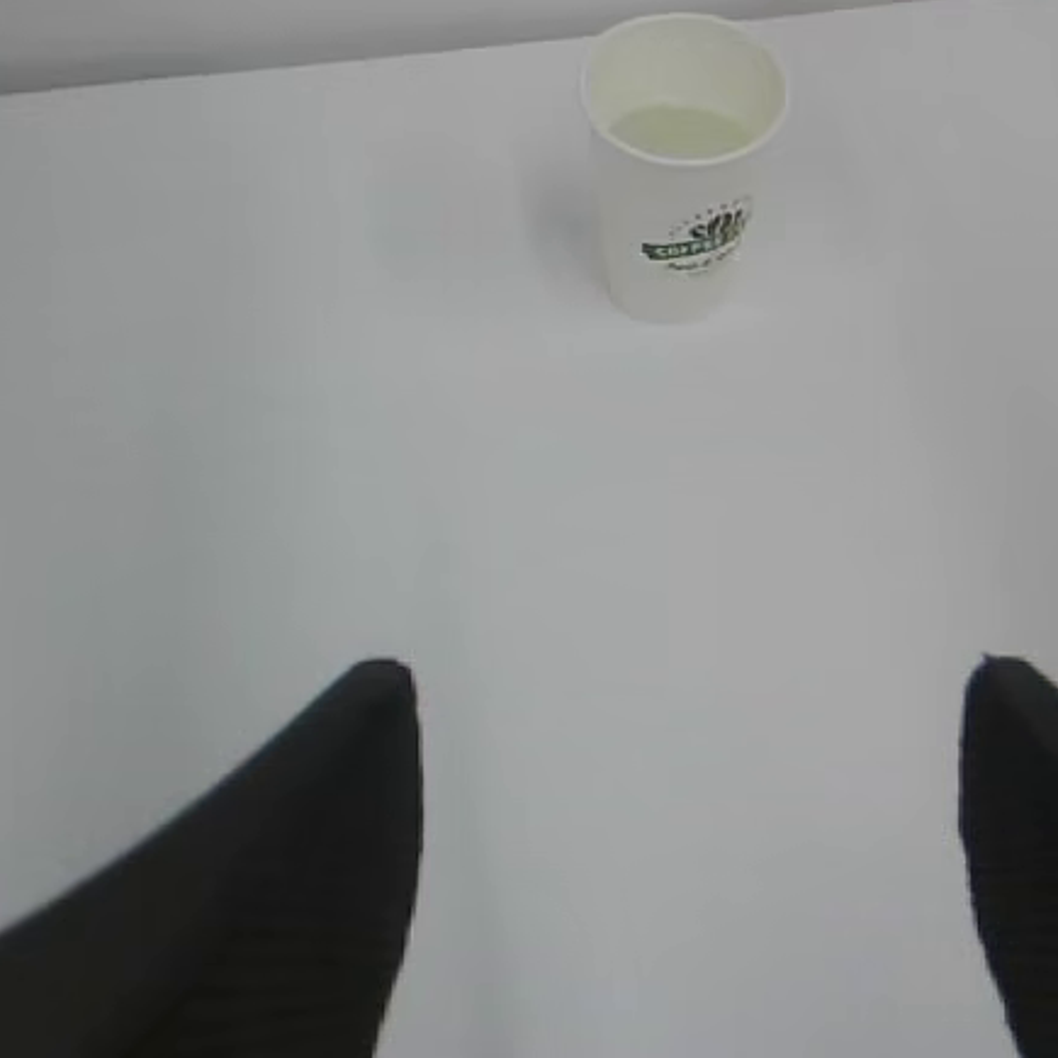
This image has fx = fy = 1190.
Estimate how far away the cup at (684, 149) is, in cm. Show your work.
True size: about 13.1 cm
Opposite edges: (684, 15), (684, 319)
Size in pixels = 319 - 15 = 304 px
Depth = focal length * true size / size in pixels = 1190 * 13.1 / 304 = 51.3 cm
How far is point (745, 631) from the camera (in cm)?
47.1
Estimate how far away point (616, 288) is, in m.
0.551
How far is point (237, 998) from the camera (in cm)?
7.9
